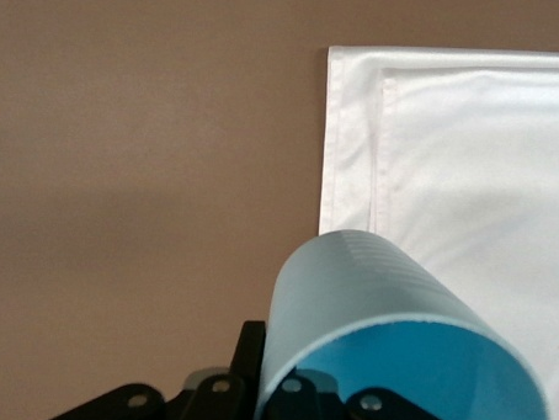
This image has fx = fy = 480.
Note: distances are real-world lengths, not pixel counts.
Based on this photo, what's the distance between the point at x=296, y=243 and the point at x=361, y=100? I get 12.8 centimeters.
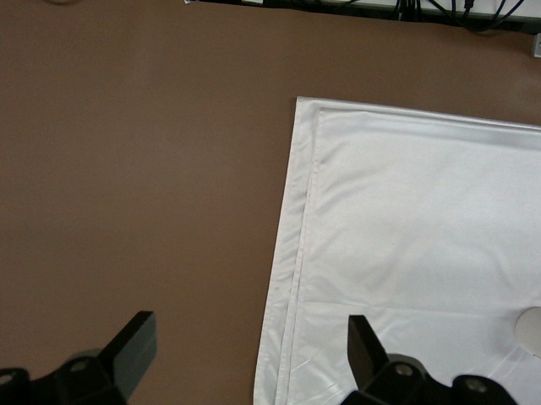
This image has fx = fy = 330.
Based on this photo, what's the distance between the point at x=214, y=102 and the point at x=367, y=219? I get 35.1 centimeters.
